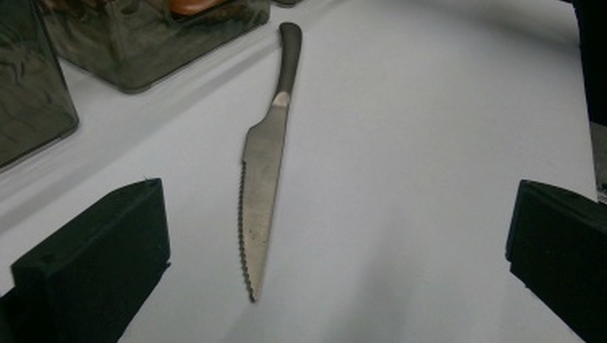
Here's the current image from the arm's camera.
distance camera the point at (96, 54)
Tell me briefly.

About 0.198m.

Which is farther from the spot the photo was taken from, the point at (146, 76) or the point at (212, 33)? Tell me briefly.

The point at (212, 33).

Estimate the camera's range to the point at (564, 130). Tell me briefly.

That's 0.249m.

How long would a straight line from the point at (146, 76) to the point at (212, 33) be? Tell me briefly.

Roughly 0.060m.

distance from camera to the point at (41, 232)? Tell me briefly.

Approximately 0.142m.

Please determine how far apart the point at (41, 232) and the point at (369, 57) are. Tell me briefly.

Roughly 0.241m in a straight line.

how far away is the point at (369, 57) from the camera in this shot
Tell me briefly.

The point at (369, 57) sits about 0.280m away.

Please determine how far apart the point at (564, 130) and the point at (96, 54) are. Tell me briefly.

That's roughly 0.311m.

